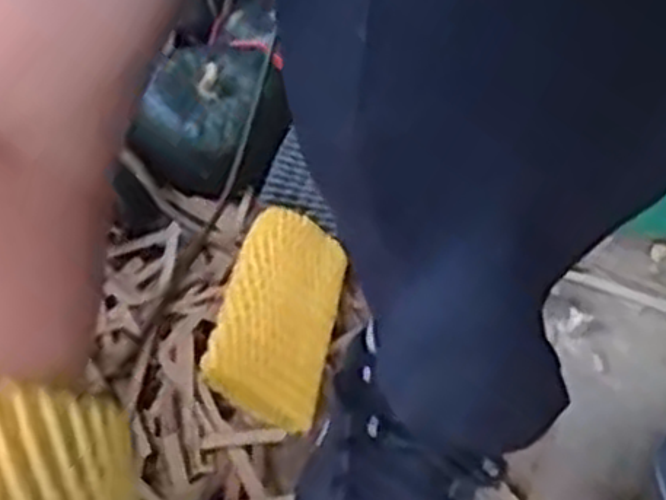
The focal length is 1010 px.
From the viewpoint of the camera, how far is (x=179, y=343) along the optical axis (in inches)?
22.58

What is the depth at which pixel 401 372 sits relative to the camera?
1.105 ft

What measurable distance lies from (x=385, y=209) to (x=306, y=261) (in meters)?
0.319

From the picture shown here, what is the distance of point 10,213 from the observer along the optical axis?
31.5 centimetres

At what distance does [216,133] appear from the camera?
62.4cm

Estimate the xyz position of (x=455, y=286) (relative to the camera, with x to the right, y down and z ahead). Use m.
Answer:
(0.034, 0.010, 0.278)

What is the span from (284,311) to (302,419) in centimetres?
5.8

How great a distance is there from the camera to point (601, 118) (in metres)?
0.246

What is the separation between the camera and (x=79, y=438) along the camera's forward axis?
34.8cm

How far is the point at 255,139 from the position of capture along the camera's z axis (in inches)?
24.62

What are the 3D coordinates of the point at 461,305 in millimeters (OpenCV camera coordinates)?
(36, 15, 282)

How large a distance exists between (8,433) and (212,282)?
0.284m

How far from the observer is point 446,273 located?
27.5 centimetres

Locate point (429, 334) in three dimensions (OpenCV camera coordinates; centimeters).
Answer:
(3.0, 2.6, 30.8)

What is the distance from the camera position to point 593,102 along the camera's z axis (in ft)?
0.790
